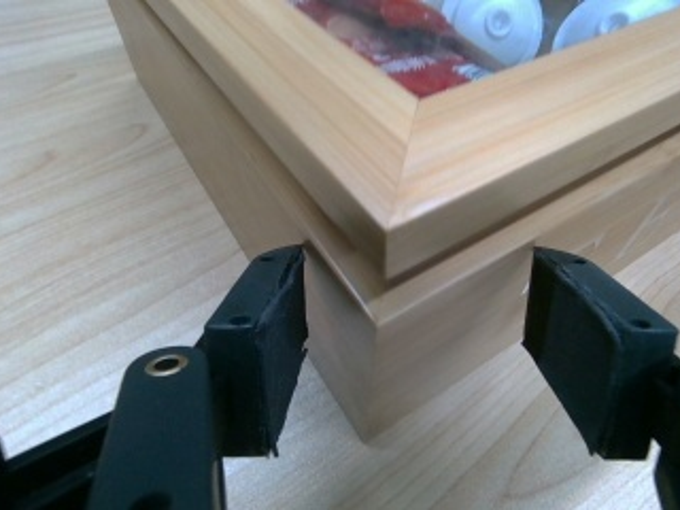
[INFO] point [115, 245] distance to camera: 19 centimeters
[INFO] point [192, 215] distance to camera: 20 centimeters
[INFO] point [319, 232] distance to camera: 8 centimeters
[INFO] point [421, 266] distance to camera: 9 centimeters
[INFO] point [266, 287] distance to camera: 8 centimeters
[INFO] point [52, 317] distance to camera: 17 centimeters
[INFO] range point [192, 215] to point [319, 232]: 13 centimeters
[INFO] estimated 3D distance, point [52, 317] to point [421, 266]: 14 centimeters
